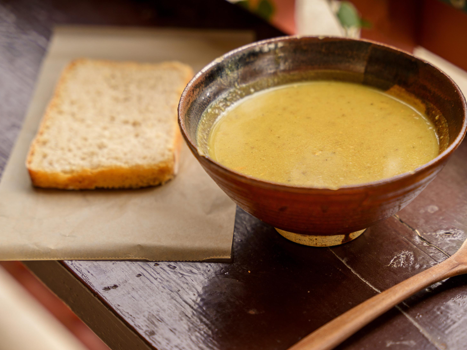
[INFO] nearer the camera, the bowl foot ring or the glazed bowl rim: The glazed bowl rim
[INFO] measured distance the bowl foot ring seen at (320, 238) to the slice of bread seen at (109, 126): 182 mm
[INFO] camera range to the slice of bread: 522 mm
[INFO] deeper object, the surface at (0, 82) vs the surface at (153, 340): The surface at (0, 82)
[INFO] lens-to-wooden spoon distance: 405 mm
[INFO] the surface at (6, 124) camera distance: 533 mm
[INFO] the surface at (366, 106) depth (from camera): 454 mm
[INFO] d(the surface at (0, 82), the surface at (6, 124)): 58 mm
